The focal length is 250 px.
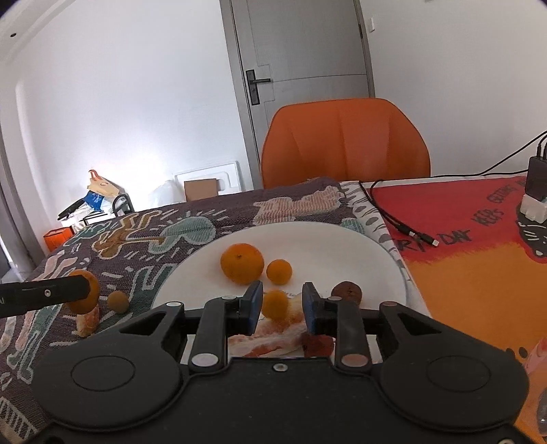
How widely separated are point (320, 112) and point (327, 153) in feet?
0.420

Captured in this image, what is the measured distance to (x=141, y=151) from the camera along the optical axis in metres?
1.621

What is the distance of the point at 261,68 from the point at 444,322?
1.637 metres

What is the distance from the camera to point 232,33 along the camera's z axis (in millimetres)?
1256

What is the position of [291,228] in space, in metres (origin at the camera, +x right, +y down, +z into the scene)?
(0.012, 0.003, 0.278)

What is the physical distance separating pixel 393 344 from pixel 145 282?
296mm

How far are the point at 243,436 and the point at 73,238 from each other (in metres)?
0.645

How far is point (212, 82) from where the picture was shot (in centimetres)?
142.0

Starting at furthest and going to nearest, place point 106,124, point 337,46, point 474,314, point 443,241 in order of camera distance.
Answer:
point 106,124 → point 337,46 → point 443,241 → point 474,314

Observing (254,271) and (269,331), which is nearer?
(269,331)

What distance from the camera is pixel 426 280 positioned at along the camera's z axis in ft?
0.744

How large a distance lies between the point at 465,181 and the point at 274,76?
1370mm

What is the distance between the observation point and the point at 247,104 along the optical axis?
149.2cm

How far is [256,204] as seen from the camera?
431 mm

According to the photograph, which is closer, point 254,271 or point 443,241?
point 254,271

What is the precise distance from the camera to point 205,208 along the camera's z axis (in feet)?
1.529

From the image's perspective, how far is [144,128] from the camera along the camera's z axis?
154.5 centimetres

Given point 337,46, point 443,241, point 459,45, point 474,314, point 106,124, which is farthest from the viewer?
point 106,124

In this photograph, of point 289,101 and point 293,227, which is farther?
point 289,101

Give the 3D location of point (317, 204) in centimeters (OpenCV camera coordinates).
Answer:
(5.6, -3.3, 38.9)

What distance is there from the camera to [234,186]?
1.723m

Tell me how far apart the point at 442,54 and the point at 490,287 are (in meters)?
0.922

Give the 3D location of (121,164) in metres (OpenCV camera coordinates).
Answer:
(-1.222, -0.474, 1.654)
